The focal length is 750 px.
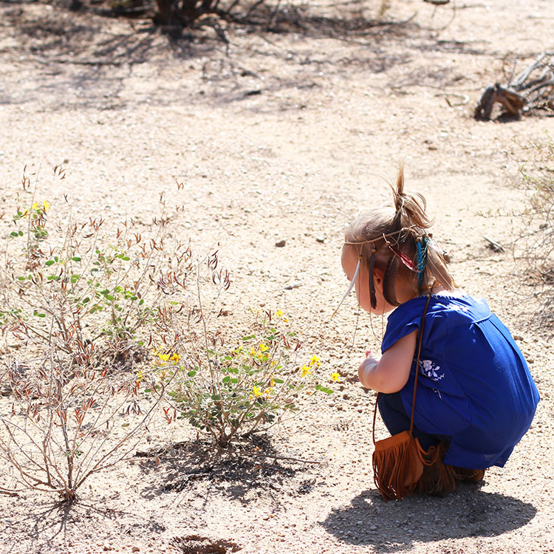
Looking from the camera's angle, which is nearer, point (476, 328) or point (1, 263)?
point (476, 328)

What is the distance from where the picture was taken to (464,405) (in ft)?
7.70

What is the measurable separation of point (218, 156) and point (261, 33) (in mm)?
3760

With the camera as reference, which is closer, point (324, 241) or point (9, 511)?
point (9, 511)

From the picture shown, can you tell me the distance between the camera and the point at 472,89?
25.1ft

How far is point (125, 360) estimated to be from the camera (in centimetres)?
371

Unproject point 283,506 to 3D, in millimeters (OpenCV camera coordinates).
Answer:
(22, 787, 2584)

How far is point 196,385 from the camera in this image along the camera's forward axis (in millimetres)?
2844

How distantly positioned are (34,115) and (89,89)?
839 mm

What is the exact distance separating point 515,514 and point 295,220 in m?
2.90

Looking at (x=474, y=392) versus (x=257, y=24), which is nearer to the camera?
(x=474, y=392)

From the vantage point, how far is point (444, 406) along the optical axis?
2375 mm

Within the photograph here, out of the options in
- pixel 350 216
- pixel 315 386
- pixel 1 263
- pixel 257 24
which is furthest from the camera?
pixel 257 24

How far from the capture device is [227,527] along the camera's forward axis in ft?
7.92

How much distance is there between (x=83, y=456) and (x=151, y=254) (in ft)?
4.33

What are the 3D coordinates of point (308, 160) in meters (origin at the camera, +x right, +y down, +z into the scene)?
(0.25, -0.92, 5.95)

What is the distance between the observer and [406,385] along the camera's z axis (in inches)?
96.3

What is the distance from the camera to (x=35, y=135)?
611 cm

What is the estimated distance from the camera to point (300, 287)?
165 inches

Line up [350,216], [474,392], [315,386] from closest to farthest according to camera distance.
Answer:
[474,392]
[315,386]
[350,216]

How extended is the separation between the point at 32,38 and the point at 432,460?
7.68 m

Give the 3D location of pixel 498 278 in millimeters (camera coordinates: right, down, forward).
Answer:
(1259, 6, 4285)

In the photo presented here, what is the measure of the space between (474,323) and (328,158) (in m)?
3.84
